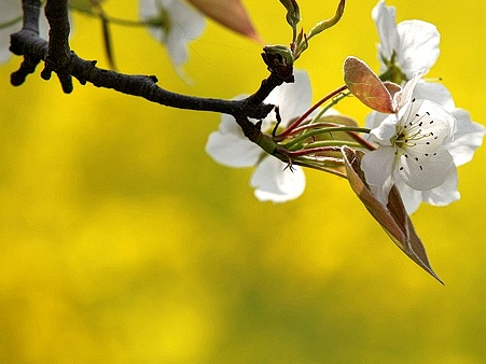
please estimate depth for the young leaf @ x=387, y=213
approx. 30.4 centimetres
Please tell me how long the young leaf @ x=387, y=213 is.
approx. 4.4 centimetres
